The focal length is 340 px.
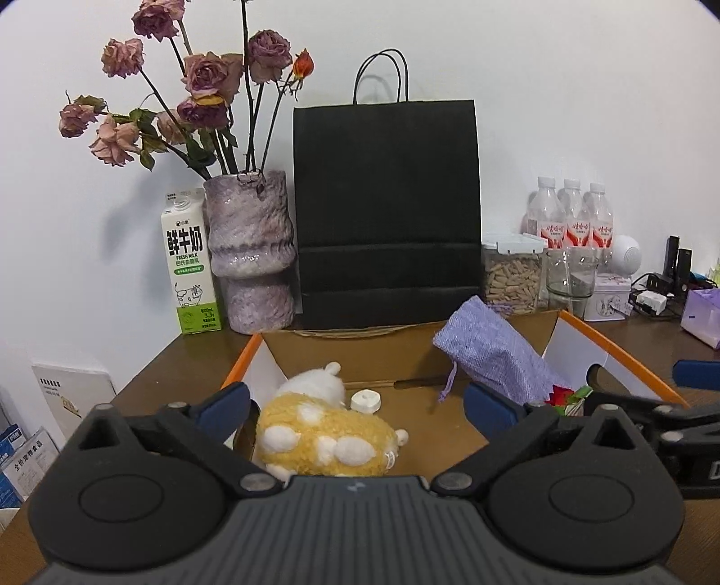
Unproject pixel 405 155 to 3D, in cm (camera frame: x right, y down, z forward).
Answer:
(6.4, -19.5, 41.7)

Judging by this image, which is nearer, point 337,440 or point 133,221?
point 337,440

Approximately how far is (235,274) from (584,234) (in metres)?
0.582

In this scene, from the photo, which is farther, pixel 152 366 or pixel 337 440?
pixel 152 366

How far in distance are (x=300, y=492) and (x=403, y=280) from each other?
421 millimetres

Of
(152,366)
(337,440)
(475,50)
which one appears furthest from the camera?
(475,50)

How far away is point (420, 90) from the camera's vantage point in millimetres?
476

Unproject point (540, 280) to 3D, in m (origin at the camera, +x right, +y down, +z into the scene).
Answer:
(0.282, -0.033, 0.464)

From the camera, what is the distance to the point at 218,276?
18.36 inches

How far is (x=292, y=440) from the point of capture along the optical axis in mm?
207

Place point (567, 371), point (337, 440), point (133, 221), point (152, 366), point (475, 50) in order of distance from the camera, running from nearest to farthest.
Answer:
point (337, 440) < point (567, 371) < point (152, 366) < point (475, 50) < point (133, 221)

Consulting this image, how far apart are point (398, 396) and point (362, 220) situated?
0.784 feet

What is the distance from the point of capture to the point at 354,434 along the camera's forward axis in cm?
20.7

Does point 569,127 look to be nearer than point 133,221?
Yes

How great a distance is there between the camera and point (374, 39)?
446 mm

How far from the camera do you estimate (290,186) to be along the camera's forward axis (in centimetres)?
51.6

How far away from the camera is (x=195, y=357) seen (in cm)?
43.4

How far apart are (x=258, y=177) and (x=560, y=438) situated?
17.49 inches

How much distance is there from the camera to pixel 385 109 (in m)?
0.402

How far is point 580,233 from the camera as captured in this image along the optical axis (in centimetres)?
49.2

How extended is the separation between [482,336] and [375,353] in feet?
0.360

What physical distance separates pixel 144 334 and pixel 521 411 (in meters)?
0.756

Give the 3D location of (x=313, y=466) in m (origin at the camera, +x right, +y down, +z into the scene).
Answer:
(-0.029, 0.110, 0.204)
